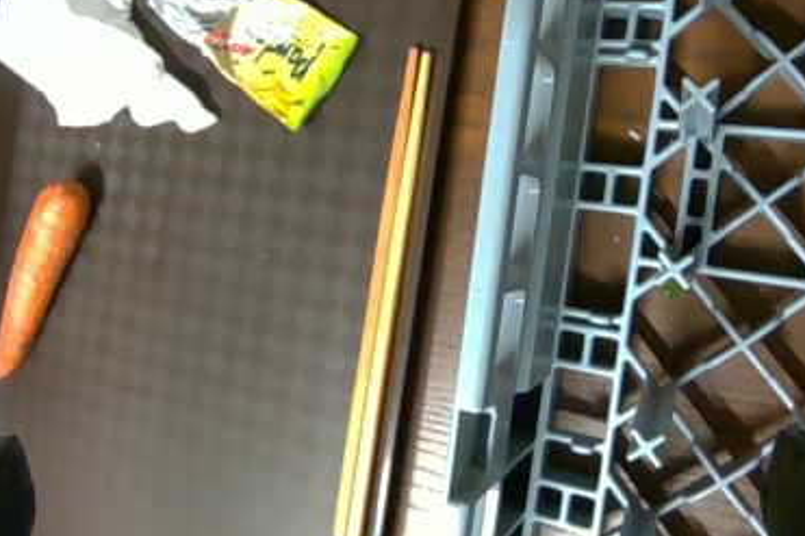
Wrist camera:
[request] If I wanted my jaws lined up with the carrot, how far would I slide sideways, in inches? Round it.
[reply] left: 8
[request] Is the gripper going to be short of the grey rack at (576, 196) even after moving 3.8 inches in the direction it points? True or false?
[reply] true
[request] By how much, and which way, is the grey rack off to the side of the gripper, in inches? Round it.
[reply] right: 3
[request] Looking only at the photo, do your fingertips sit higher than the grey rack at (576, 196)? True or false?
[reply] false
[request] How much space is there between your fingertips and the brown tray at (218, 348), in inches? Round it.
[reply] 12
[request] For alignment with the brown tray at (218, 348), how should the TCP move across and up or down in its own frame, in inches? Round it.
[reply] left: 4 / down: 6
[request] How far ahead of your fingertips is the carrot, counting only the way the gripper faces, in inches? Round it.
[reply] 11
